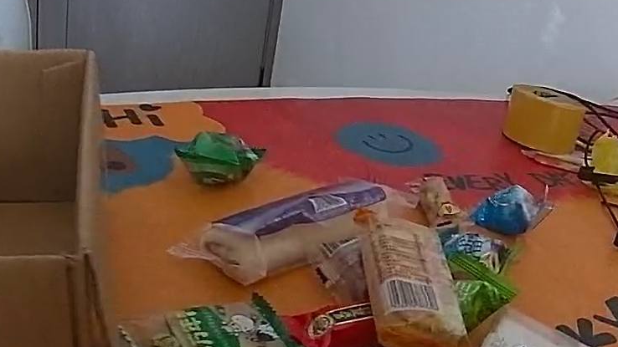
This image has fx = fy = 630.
Locate the small red bar with one point. Answer "n/a" if you can't see it.
341,329
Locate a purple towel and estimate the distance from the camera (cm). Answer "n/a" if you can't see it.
n/a
At which pixel can you see the long orange biscuit pack, and how far away, in cm? Answer "n/a" if you can't see it.
412,295, 25.8 cm
Give the depth of the green candy @ 219,159 relative to the camera. Give it in cm. Answer "n/a" if you can't see it.
38.8
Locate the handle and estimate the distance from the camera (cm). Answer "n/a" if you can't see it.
n/a
